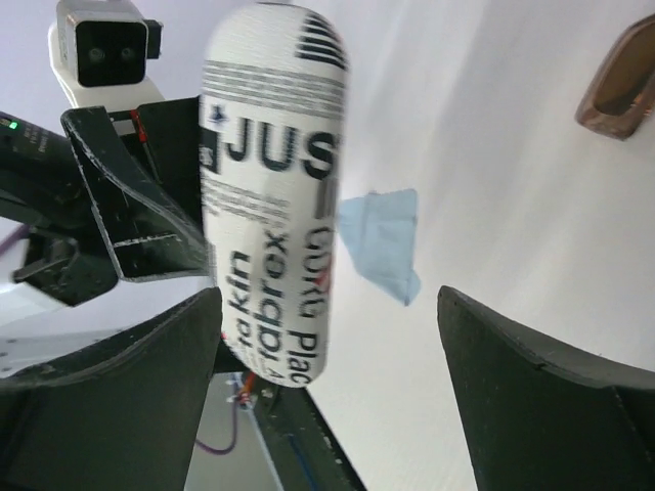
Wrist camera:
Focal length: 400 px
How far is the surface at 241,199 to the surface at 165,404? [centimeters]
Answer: 9.2cm.
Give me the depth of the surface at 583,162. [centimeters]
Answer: 25.9cm.
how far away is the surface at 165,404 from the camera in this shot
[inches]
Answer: 3.8in.
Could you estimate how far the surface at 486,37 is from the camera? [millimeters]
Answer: 334mm.
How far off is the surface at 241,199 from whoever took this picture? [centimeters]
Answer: 16.9cm.
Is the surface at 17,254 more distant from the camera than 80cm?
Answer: No.
